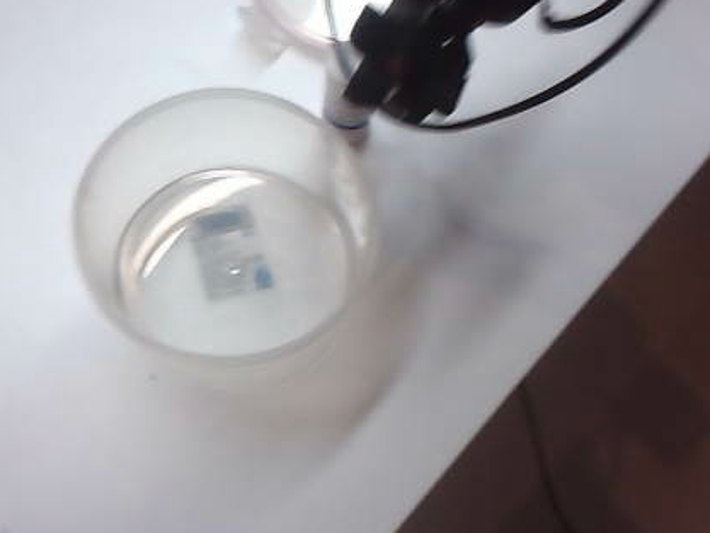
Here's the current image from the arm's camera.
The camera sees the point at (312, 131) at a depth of four hundred ninety-two millimetres.
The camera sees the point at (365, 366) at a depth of four hundred forty-six millimetres.
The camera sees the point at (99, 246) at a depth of four hundred fifty-five millimetres.
